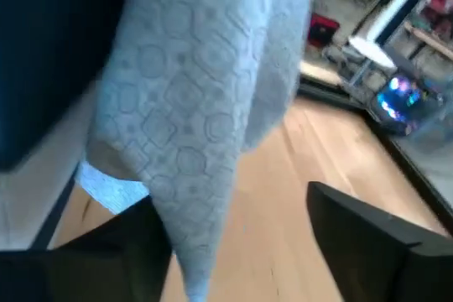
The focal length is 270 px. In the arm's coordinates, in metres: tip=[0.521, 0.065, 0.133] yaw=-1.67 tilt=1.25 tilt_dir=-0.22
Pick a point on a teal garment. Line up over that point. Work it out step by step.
Teal garment: pixel (200, 72)
Where the gripper would land: below the picture
Gap right in the picture ≈ -0.032 m
Gap up in the picture ≈ -0.010 m (measured parallel to the ground, though from here the point appears above the landing spot)
Picture right, in the arm's axes = (cos(yaw), sin(yaw)) = (cos(-1.67), sin(-1.67)) = (-0.099, -0.995)
Picture up, in the arm's axes = (-sin(yaw), cos(yaw)) = (0.995, -0.099)
Move = gap right · picture right + gap up · picture up = -0.032 · (-0.099, -0.995) + (-0.010) · (0.995, -0.099) = (-0.007, 0.033) m
Goal = tip + move = (0.521, 0.065) + (-0.007, 0.033) = (0.514, 0.098) m
Length of the move = √((-0.007)² + 0.033²) = 0.034 m
Lined up to begin with (within 0.02 m)? 0.034 ≥ 0.02, so no
